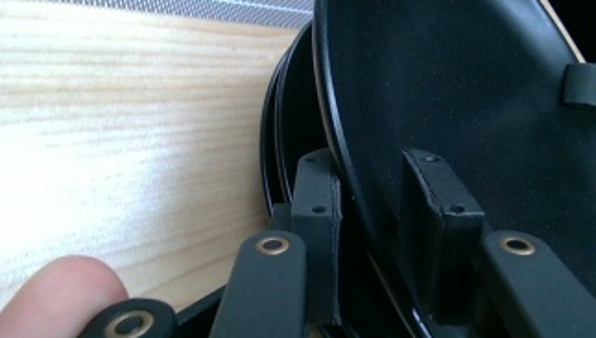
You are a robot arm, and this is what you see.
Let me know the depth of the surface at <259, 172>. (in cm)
roughly 17.3 centimetres
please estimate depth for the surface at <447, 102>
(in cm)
roughly 18.2 centimetres
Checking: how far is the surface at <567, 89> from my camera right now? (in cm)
roughly 20.7 centimetres
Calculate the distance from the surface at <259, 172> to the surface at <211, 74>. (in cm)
roughly 4.9 centimetres
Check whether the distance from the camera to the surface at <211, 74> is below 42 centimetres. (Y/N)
Y
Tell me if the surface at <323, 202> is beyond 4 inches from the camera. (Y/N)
N
